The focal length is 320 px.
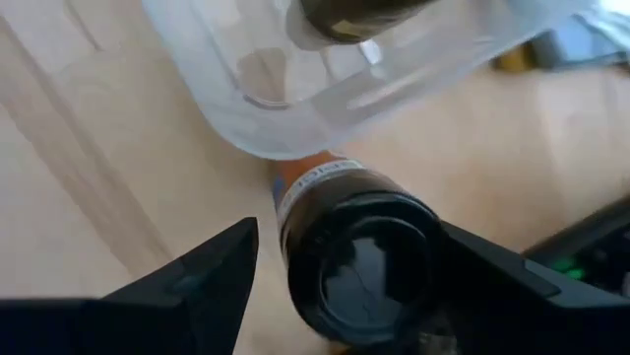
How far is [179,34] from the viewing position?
0.150 metres

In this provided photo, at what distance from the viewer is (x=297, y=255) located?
0.078m

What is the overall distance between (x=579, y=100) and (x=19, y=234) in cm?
32.0

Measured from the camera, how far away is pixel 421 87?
173 mm

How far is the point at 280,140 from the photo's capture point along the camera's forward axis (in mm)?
163

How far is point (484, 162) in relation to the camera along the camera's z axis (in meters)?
0.189

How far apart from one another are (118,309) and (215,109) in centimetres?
13.2

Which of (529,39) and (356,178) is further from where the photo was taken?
(529,39)

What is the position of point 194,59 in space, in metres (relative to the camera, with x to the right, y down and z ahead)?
(-0.059, -0.057, 0.154)

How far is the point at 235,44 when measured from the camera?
0.508 ft

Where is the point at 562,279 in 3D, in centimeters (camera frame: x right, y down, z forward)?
(4.9, 2.0, 6.2)

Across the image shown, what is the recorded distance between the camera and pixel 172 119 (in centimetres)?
15.9

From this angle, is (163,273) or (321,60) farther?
(321,60)

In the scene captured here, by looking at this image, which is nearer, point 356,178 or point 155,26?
point 356,178

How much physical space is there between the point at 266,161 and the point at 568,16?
165 millimetres

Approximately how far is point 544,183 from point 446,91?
0.300ft

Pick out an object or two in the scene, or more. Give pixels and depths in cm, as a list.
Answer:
- dark-lidded jar (359, 261): 7.9 cm

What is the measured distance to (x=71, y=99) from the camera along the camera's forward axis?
0.494 feet
